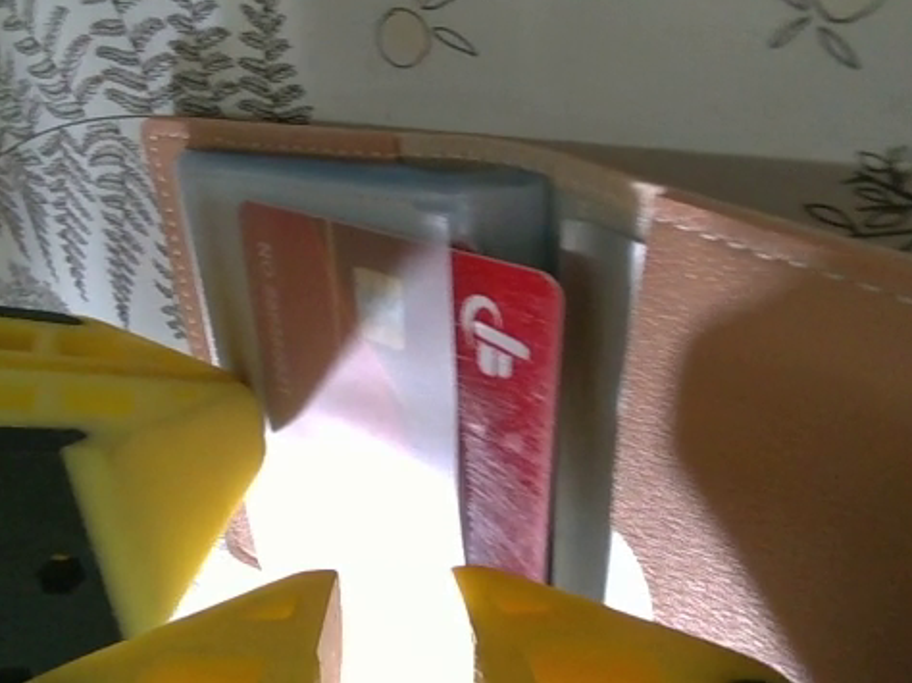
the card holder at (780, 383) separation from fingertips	5.2 cm
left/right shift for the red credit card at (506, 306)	Right 1.3 cm
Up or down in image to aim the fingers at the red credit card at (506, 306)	Up
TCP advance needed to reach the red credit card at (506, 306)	1.2 cm
